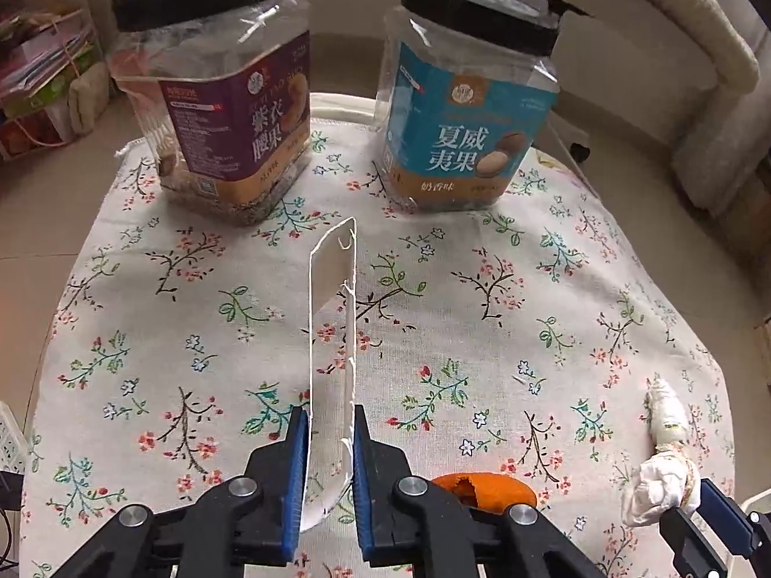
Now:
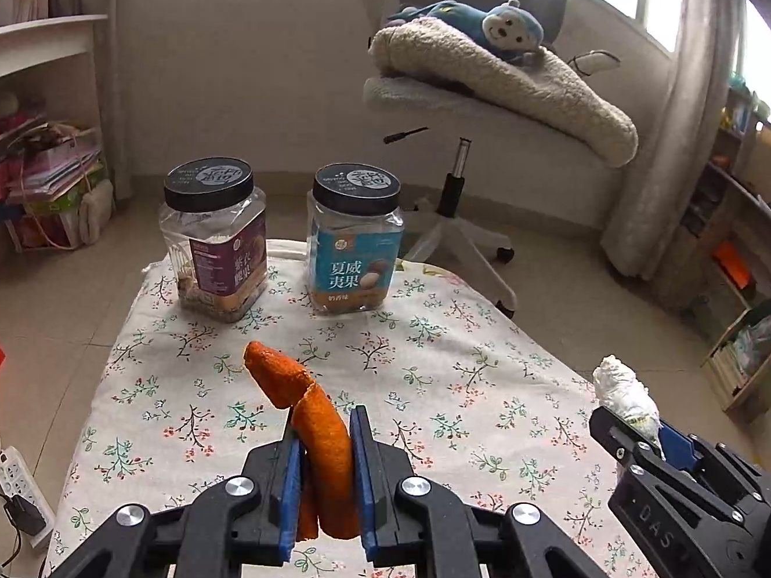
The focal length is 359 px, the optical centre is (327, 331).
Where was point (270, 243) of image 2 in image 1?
[314, 97]
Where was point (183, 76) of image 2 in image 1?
out of view
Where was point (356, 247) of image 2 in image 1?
[487, 104]
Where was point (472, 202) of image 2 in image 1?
hidden
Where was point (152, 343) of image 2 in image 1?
[117, 271]
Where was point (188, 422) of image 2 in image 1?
[178, 424]
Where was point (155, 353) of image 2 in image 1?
[122, 290]
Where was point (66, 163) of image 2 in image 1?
[46, 52]
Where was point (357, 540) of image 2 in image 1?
out of view
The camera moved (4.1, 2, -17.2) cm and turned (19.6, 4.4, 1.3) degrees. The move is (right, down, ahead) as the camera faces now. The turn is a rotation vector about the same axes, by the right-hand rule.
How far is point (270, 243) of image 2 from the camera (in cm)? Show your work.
Match in image 1: (314, 97)
Lens distortion: too large to triangulate
Depth by eye ≈ 50.1 cm
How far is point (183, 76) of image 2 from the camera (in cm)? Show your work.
Match in image 1: out of view, so can't triangulate
Depth by eye ≈ 88.6 cm
